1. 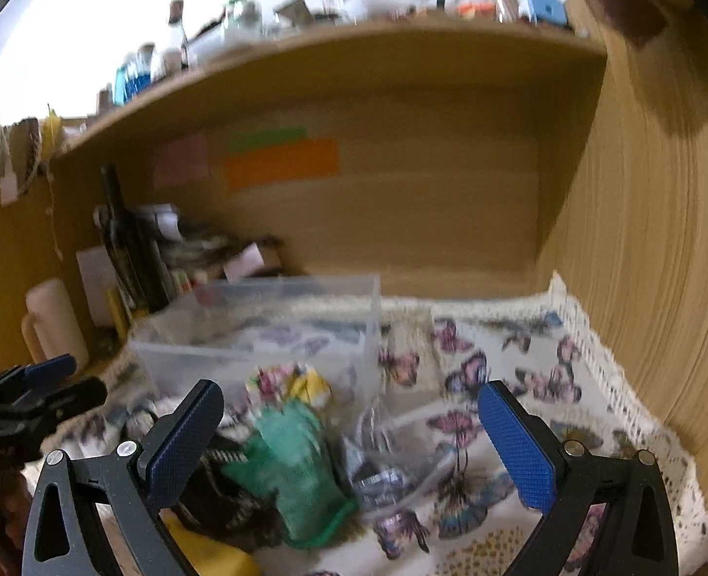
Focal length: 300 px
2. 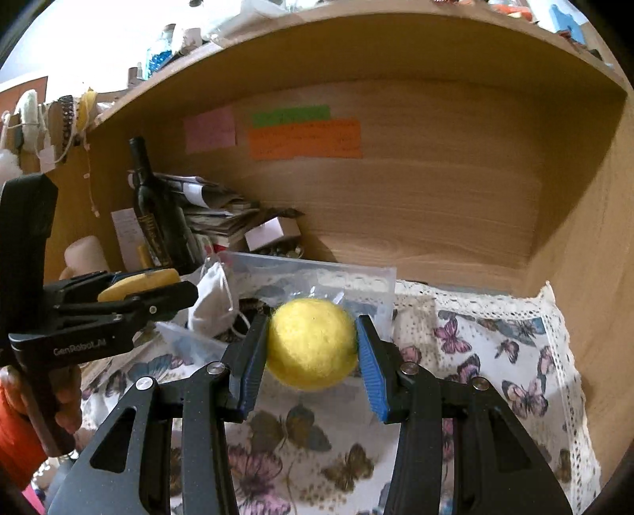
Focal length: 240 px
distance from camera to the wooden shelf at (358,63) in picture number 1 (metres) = 0.261
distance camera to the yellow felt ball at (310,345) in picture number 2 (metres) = 0.100
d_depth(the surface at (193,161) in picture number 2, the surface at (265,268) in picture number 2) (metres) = 0.112
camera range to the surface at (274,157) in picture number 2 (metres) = 0.401
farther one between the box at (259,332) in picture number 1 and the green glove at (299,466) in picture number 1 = box
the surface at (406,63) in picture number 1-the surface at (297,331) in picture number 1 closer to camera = surface at (406,63) in picture number 1
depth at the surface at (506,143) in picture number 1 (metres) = 0.375
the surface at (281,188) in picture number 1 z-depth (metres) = 0.463
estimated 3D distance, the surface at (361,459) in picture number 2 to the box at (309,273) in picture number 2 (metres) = 0.230
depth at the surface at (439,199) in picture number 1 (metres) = 0.430
